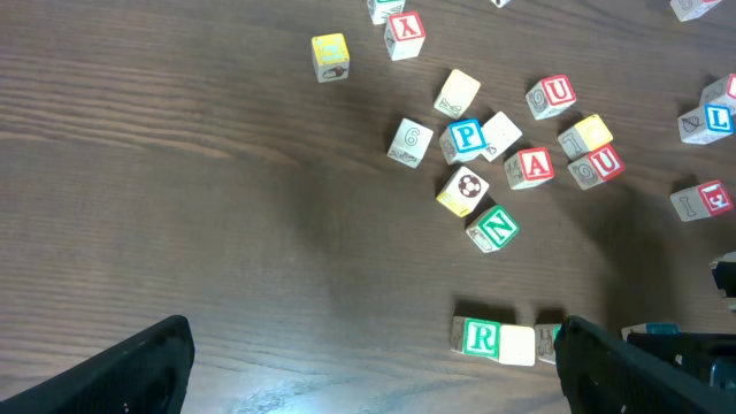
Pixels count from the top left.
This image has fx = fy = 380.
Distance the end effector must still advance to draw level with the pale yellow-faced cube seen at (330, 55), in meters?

around 0.295 meters

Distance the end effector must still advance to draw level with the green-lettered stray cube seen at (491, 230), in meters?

around 0.209 meters

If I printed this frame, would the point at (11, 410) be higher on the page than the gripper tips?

no

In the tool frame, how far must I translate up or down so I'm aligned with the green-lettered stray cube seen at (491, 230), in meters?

down by 0.087 meters

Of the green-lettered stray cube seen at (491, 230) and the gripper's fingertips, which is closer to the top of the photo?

the green-lettered stray cube seen at (491, 230)

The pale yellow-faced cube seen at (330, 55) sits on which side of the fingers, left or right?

left

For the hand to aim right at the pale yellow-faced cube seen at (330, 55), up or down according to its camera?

up

